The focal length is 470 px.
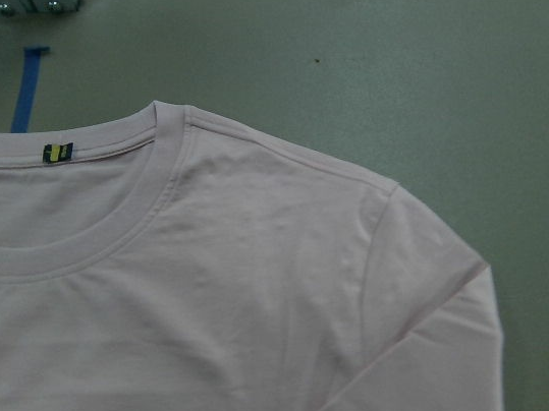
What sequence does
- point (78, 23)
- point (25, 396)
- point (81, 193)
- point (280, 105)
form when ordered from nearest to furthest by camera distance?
point (25, 396) → point (81, 193) → point (280, 105) → point (78, 23)

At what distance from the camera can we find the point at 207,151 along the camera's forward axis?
0.28 m

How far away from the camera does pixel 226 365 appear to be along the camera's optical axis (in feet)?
0.76

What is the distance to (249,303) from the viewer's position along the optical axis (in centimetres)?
24.3

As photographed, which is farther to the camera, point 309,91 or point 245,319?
point 309,91

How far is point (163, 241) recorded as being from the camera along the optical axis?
258 mm

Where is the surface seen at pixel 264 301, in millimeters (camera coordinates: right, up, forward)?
(-5, -50, 244)

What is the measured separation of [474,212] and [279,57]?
0.509 ft

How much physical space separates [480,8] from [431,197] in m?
0.15

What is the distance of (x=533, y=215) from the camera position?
262 mm

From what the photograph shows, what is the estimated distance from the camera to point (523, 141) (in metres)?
0.28

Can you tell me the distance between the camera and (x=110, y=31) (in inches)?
12.62

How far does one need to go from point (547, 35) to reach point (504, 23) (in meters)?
0.03

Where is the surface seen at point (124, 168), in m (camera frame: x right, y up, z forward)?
(-0.088, 0.022, 0.277)

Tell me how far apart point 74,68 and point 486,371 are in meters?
0.30

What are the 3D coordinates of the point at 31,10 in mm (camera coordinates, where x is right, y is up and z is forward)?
(-166, 133, 319)

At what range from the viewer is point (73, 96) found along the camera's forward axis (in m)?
0.30

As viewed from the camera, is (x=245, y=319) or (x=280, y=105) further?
(x=280, y=105)

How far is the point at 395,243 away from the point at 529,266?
0.231 ft

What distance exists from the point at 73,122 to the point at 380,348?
222mm

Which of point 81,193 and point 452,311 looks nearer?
point 452,311

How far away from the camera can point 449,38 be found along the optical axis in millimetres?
315

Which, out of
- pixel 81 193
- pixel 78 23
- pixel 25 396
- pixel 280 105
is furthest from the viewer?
pixel 78 23
